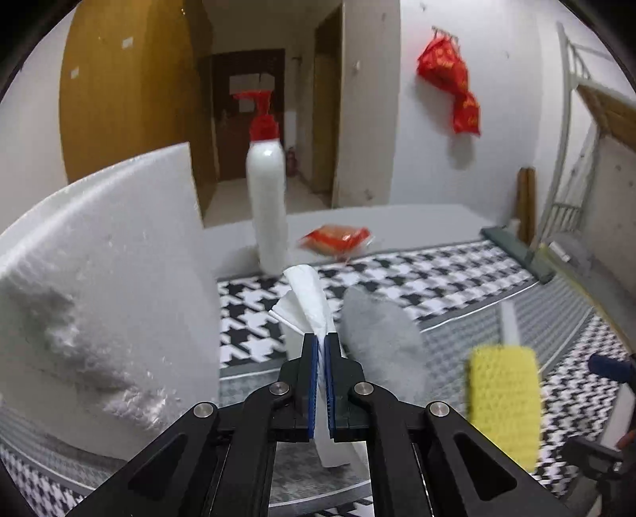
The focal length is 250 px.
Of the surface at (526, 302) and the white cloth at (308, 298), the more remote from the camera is the surface at (526, 302).
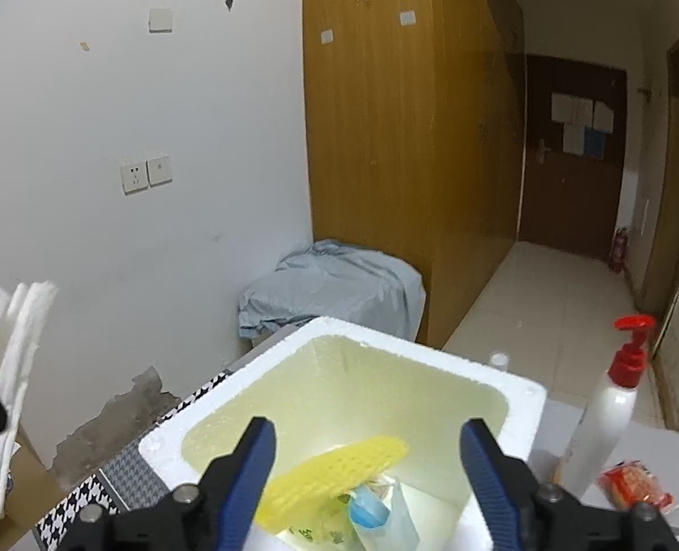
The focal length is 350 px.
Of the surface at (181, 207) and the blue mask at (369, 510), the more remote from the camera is the surface at (181, 207).
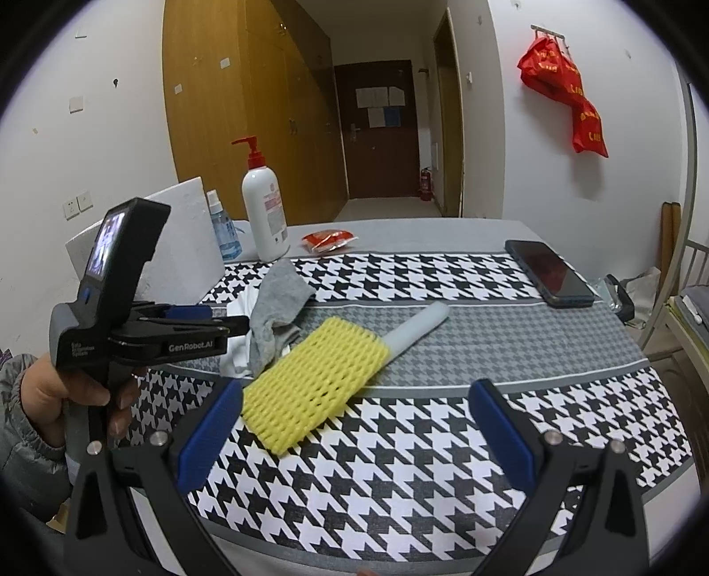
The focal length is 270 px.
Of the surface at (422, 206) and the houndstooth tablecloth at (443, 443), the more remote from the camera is the surface at (422, 206).
